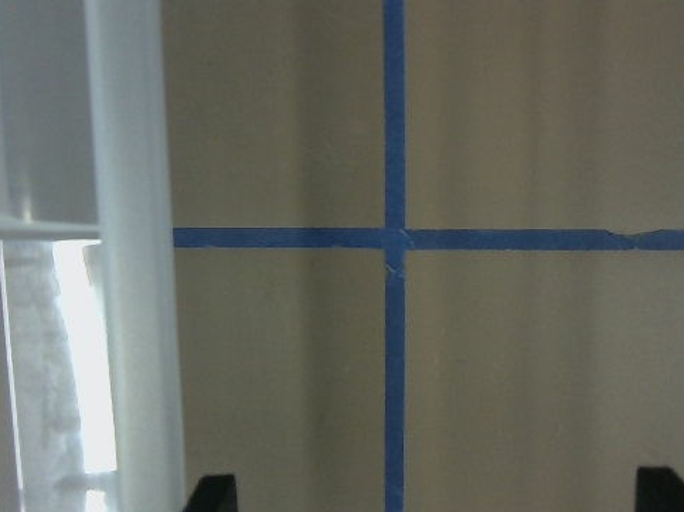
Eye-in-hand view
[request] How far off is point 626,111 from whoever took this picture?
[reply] 11.8 in
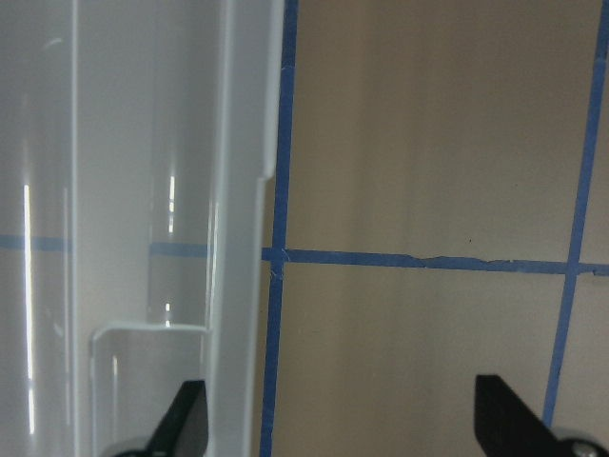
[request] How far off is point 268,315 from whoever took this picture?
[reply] 13.5 in
